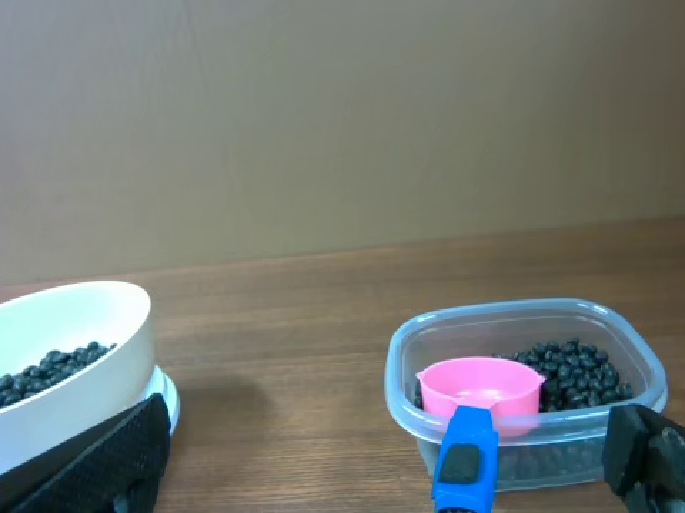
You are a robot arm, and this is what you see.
how far is the bowl at x=67, y=315 away from the gripper tips
I need it in cm. Round it. Tell me briefly.
Around 40 cm, I'd say.
Do we move right or left to line up with the pink scoop at x=493, y=384? Tell me briefly.
Easy: right.
distance camera the pink scoop at x=493, y=384
I need it in cm. Round it. Tell me briefly.
Roughly 31 cm.
